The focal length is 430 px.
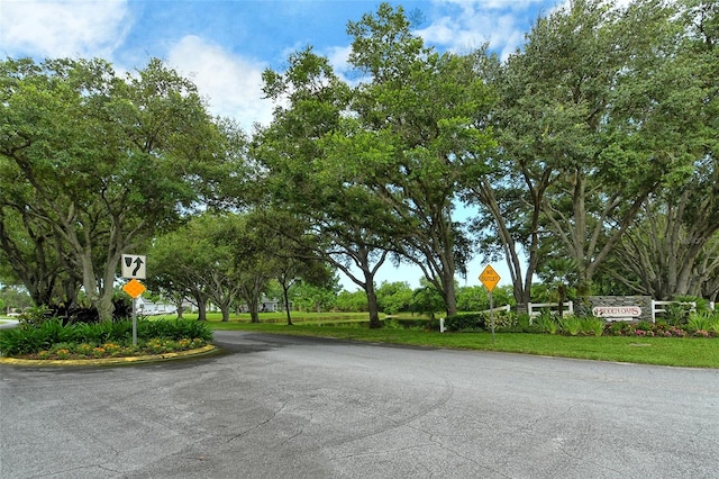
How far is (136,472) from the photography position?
3.79 metres

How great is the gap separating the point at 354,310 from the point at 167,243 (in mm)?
45306

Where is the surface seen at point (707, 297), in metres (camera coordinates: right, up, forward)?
(24.14, -4.02, 29.89)

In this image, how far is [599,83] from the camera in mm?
15359

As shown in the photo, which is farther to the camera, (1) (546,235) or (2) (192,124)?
(1) (546,235)

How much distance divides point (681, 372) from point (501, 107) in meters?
11.1

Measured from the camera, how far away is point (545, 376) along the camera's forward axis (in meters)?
7.98

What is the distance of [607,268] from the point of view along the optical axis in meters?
29.4

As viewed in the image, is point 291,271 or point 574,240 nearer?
point 574,240

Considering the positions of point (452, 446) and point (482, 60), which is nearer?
point (452, 446)

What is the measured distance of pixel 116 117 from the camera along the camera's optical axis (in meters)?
13.5

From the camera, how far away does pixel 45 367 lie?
10133 mm

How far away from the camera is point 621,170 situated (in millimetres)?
13930

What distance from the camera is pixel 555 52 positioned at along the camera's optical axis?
1584cm

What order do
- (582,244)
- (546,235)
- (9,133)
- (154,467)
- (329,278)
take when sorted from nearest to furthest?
(154,467) < (9,133) < (582,244) < (546,235) < (329,278)

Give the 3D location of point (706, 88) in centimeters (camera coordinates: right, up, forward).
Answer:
(1231, 537, 1529)

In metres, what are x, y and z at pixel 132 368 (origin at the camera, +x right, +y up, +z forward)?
(-5.14, -2.91, 9.73)

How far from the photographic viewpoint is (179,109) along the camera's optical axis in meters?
14.1

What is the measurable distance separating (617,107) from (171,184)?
49.5 feet

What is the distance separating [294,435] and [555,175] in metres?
19.0

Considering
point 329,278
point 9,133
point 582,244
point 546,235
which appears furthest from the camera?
point 329,278

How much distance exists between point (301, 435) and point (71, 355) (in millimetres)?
9254

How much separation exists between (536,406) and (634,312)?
1402cm
